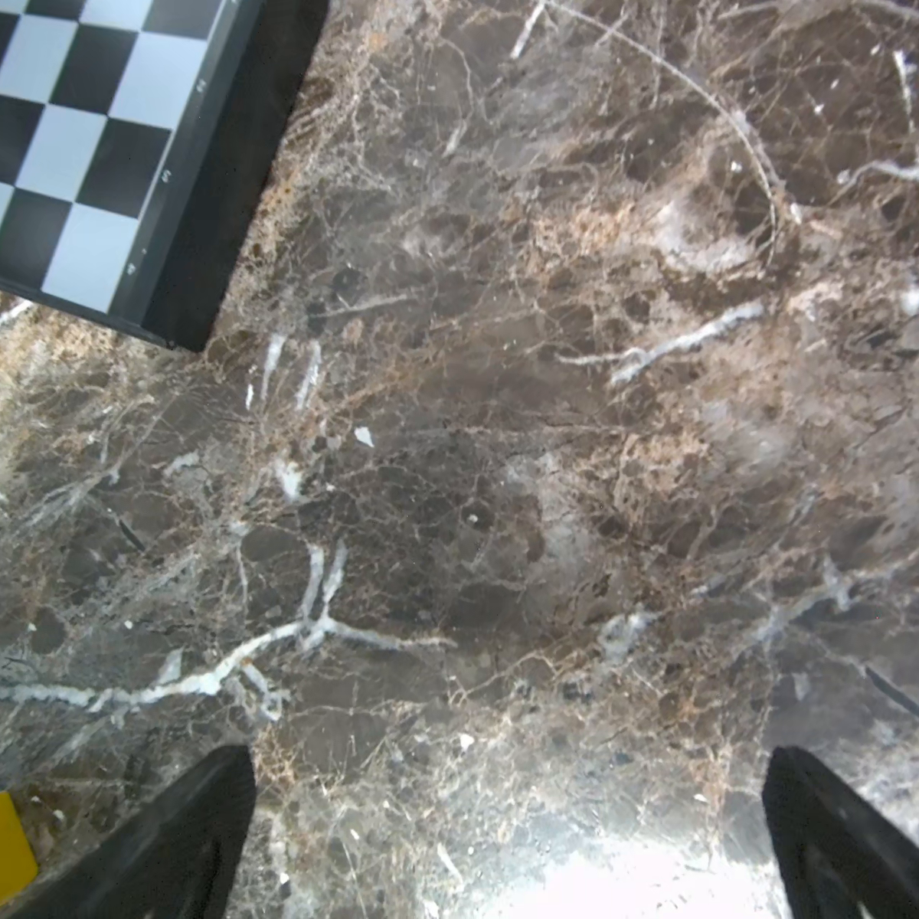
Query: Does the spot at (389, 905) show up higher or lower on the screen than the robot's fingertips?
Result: lower
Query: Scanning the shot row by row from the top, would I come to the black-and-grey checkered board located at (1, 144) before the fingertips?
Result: yes
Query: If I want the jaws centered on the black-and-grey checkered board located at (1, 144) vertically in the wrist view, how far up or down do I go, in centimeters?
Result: 10.4cm up
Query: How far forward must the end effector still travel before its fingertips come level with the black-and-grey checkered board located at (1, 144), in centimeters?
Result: approximately 16.5cm
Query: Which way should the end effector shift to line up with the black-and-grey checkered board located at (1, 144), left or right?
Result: left
